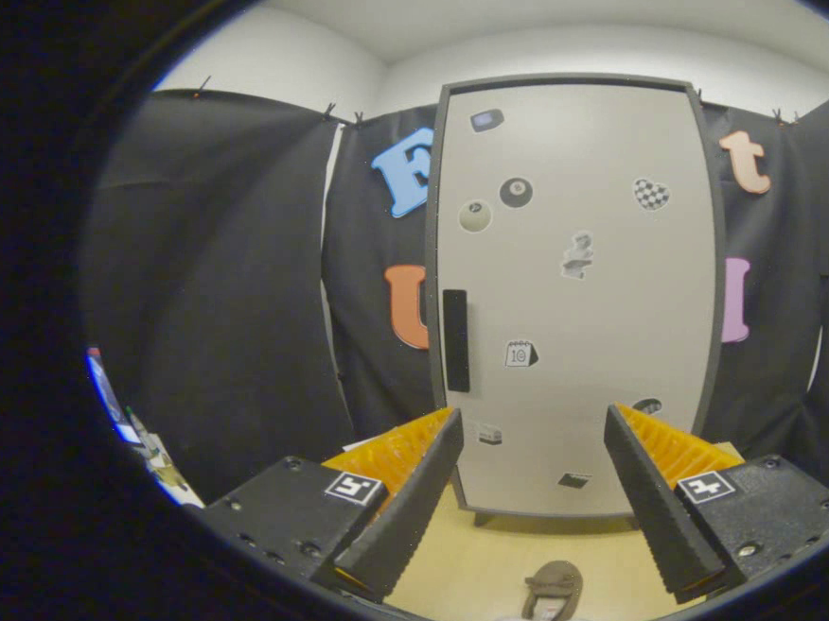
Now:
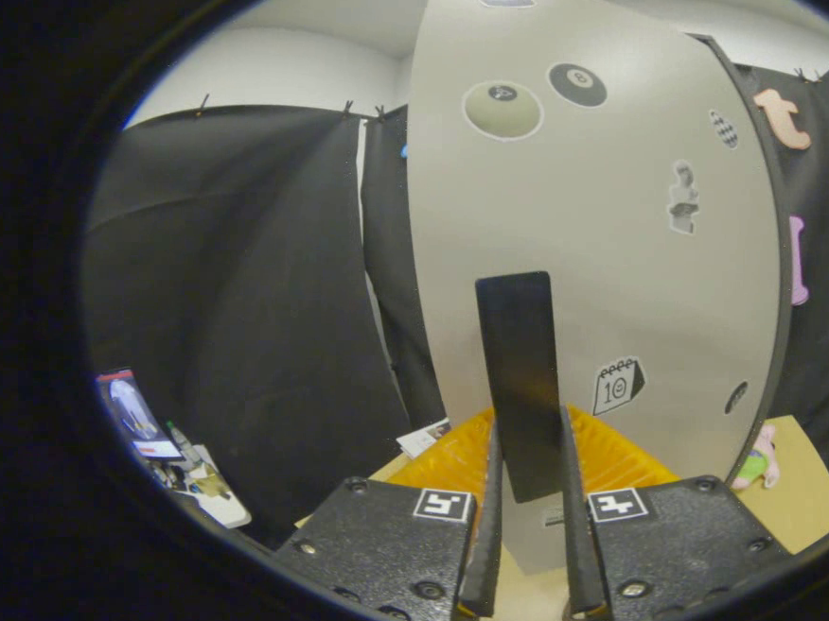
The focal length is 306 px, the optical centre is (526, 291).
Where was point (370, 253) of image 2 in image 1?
[327, 261]
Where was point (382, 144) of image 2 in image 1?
[354, 151]
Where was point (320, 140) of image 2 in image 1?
[297, 139]
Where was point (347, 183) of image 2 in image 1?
[315, 187]
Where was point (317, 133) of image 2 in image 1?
[296, 132]
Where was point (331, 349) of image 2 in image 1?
[282, 350]
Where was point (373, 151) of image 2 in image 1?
[344, 158]
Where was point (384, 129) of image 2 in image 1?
[359, 136]
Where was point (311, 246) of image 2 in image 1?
[274, 247]
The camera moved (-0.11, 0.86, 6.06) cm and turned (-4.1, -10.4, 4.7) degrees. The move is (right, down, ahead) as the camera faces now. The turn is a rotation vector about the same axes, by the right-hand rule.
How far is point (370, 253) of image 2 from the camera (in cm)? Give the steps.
In image 1: (327, 261)
Lens distortion: too large to triangulate
Depth ~ 100.5 cm
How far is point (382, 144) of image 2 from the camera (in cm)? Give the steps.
In image 1: (354, 151)
Lens distortion: too large to triangulate
Depth ~ 97.3 cm
